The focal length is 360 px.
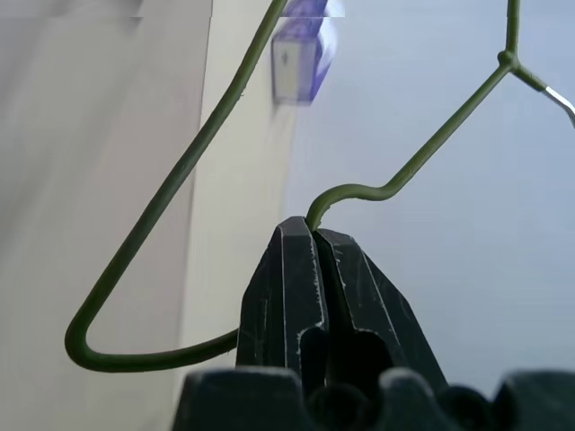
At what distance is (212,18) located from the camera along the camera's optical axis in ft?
0.973

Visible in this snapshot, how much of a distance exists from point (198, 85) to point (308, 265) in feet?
0.868

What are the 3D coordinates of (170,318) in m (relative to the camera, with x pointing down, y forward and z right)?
(0.093, 0.314, -0.103)

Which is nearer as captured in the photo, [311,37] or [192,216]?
[192,216]

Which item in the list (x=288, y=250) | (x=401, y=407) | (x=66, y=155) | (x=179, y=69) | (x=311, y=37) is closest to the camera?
(x=401, y=407)

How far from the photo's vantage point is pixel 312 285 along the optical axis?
65mm

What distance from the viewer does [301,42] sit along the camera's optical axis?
458mm

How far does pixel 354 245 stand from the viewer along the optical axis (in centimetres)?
7.6

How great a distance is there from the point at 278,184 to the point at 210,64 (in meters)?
0.348

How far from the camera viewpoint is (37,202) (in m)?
0.170

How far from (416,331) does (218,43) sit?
12.49 inches

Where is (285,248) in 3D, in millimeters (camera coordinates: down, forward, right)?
(7, 75, 0)

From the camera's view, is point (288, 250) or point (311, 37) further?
point (311, 37)

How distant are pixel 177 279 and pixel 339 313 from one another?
277 millimetres

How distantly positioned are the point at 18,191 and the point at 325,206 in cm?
14.7

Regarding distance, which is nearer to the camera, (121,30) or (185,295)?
(121,30)

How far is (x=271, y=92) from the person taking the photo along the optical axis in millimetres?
512

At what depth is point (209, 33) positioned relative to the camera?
296 millimetres

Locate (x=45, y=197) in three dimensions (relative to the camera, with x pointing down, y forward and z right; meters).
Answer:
(-0.008, 0.174, -0.120)

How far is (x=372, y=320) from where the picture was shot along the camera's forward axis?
0.061 meters

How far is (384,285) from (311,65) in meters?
0.463

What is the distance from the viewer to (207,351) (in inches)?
3.46

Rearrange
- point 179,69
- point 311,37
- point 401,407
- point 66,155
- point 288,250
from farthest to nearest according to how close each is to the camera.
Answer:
point 311,37, point 179,69, point 66,155, point 288,250, point 401,407
